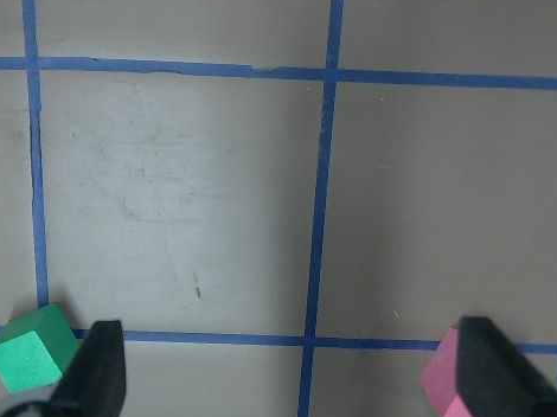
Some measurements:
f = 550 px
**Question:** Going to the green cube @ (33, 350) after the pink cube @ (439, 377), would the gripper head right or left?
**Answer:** left

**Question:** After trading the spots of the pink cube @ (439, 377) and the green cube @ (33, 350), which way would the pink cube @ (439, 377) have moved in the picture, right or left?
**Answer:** left

